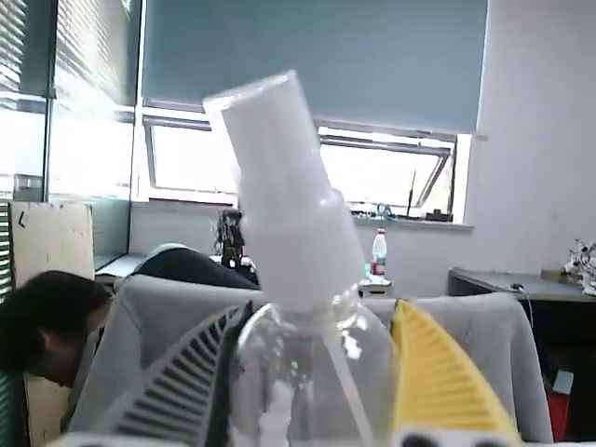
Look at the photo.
Query: So how far away from us is the surface at (x=162, y=25) in this picture in cm? Reply in plain English.
Result: Somewhere near 245 centimeters.
Query: How far does the camera sit from the surface at (x=452, y=247) in cm? Reply in plain English.
Result: 306 centimeters.
Query: Of the surface at (x=326, y=41) and the surface at (x=291, y=196), which has the smaller depth? Reply in plain English.
Result: It looks like the surface at (x=291, y=196) is nearer.
Query: Work out which of the surface at (x=475, y=98) and the surface at (x=331, y=196) is closer to the camera. Reply in plain English.
Result: Closer: the surface at (x=331, y=196)
